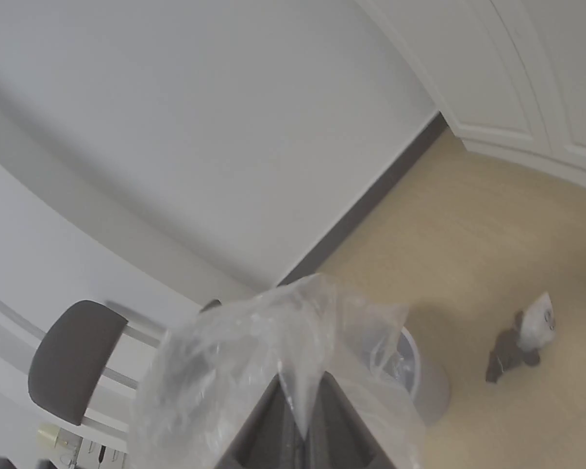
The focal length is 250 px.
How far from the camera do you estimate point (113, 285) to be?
72.7 centimetres

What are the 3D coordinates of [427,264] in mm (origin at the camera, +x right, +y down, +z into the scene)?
(417, 93, 715)

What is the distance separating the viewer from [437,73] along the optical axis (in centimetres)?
59.8

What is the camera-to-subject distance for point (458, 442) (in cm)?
36.5

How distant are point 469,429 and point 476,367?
0.14 m

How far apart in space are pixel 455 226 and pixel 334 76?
0.68 meters

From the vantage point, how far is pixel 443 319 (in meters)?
0.57

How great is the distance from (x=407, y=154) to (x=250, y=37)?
0.78 meters

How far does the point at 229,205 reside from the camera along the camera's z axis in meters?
0.97

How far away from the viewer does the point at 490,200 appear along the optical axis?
2.108 ft

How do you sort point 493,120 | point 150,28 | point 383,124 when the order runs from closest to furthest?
1. point 493,120
2. point 150,28
3. point 383,124

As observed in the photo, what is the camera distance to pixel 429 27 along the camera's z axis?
46.3 centimetres

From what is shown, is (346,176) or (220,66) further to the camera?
(346,176)

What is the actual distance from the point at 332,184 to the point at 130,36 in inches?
37.45

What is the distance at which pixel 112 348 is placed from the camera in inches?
25.98

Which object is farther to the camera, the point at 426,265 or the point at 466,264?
the point at 426,265

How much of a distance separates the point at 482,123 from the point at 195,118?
3.095ft

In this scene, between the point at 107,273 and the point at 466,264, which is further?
the point at 107,273

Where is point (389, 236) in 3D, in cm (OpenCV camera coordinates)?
(36.6, 0.8, 91.8)

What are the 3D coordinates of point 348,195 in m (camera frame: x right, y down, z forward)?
(0.237, -0.164, 1.047)

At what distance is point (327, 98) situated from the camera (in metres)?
0.86

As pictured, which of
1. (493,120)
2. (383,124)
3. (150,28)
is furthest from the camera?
(383,124)

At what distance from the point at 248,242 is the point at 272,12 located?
0.88 m
